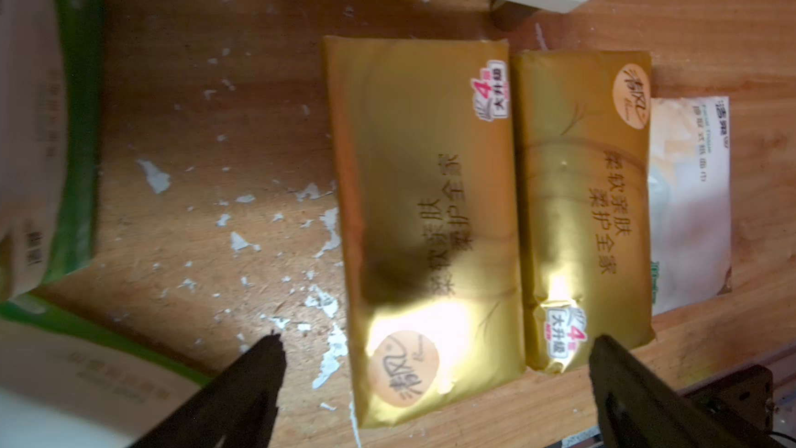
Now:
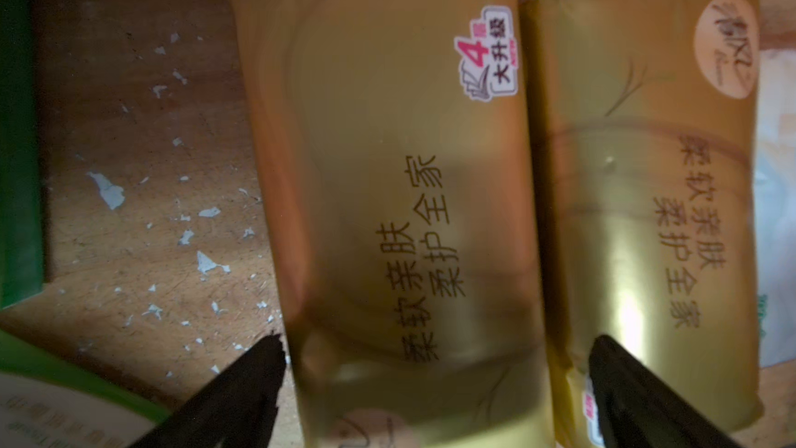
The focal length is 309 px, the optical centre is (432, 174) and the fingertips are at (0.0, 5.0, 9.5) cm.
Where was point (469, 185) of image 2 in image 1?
[478, 175]
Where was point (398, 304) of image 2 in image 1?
[429, 254]
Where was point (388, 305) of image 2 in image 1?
[423, 254]
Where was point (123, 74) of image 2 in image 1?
[178, 78]
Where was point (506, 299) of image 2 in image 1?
[499, 254]
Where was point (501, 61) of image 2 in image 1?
[499, 95]
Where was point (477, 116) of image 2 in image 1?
[483, 130]
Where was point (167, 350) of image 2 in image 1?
[198, 319]
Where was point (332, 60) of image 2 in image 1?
[391, 89]
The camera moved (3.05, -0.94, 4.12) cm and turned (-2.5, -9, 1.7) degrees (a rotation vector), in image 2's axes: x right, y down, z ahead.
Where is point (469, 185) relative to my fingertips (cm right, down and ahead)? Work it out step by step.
In image 1: (478, 175)
Lens distortion: small
Corrected for the turn = (478, 175) rotated by (2.5, 9, -1.7) degrees = (529, 159)
Disparity in x = 529 - 469 = 60 px
Pixels from centre = 529 - 432 = 97 px
Depth = (focal length * move right - pixels from centre * move ahead) / disparity = (309 * 3.05 - 97 * 4.12) / 60 = (942.45 - 399.64) / 60 = 542.81 / 60 = 9.0 cm
Right of the camera = (x - centre x) * depth / focal length = (469 - 432) * 9.0 / 309 = 1.1 cm
Down from the camera = (y - centre y) * depth / focal length = (185 - 174) * 9.0 / 309 = 0.3 cm
From the fingertips = (right, down, depth) - fingertips = (1.1, 0.3, 9.0) - (0.0, 5.0, 9.5) = (1.1, -4.7, -0.5) cm
Would the fingertips close on that exact spot? no
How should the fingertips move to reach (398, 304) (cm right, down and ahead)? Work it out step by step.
In image 1: (429, 254)
Lens distortion: small
Corrected for the turn = (429, 254) rotated by (2.5, 9, -1.7) degrees = (480, 240)
Disparity in x = 480 - 398 = 82 px
Pixels from centre = 480 - 432 = 48 px
Depth = (focal length * move right - pixels from centre * move ahead) / disparity = (309 * 3.05 - 48 * 4.12) / 82 = (942.45 - 197.76) / 82 = 744.69 / 82 = 9.1 cm
Right of the camera ~ -1.0 cm
Down from the camera ~ 3.6 cm
From the fingertips = (right, down, depth) - fingertips = (-1.0, 3.6, 9.1) - (0.0, 5.0, 9.5) = (-1.0, -1.4, -0.4) cm
Would the fingertips close on that exact spot? maybe
